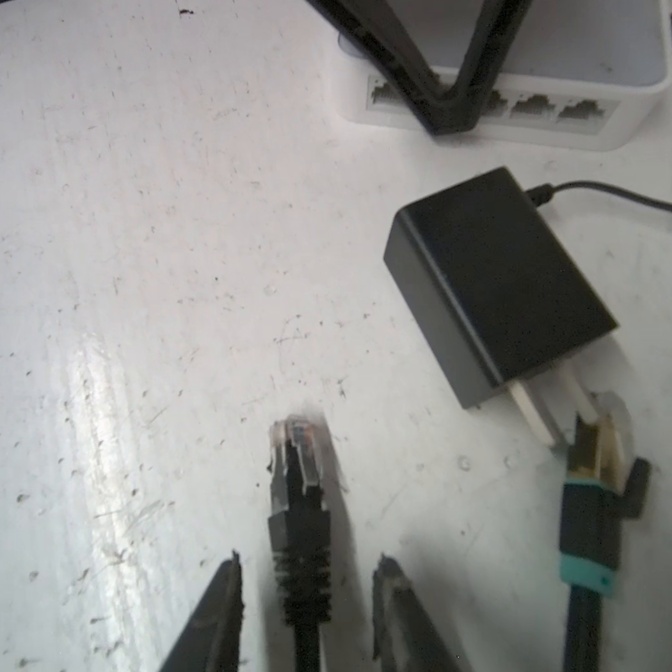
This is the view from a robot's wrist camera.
### Please find the distance between the black adapter at (504,303) and the gripper's fingertips.
Approx. 75 millimetres

